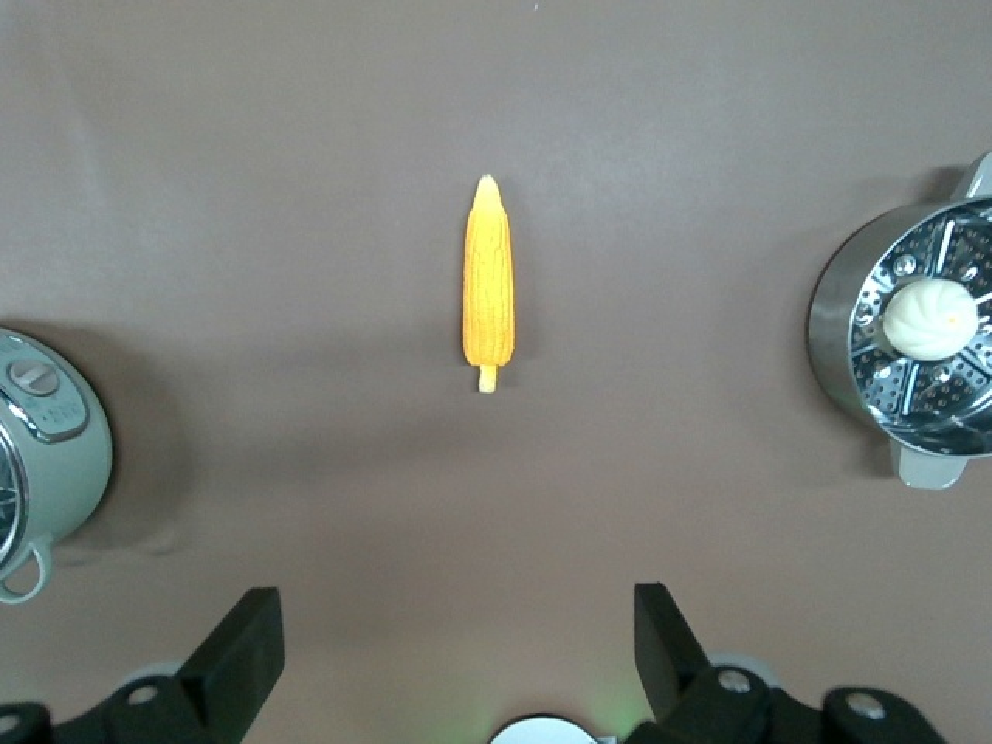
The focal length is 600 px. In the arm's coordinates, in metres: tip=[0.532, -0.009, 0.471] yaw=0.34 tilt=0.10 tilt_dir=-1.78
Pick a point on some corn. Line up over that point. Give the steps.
Corn: at (487, 321)
Where the gripper would land: (506, 349)
Offset right in the picture ≈ -0.018 m
Offset up in the picture ≈ 0.028 m
Picture right, in the arm's axes = (cos(yaw), sin(yaw)) = (cos(0.34), sin(0.34)) = (0.943, 0.333)
Picture up, in the arm's axes = (-sin(yaw), cos(yaw)) = (-0.333, 0.943)
Move = offset right × picture right + offset up × picture up = -0.018 × (0.943, 0.333) + 0.028 × (-0.333, 0.943) = (-0.026, 0.020) m
New position = tip + move = (0.532, -0.009) + (-0.026, 0.020) = (0.506, 0.011) m
Distance to move = √((-0.026)² + 0.020²) = 0.033 m
Lined up before the move (within 0.02 m)? 0.033 ≥ 0.02, so no
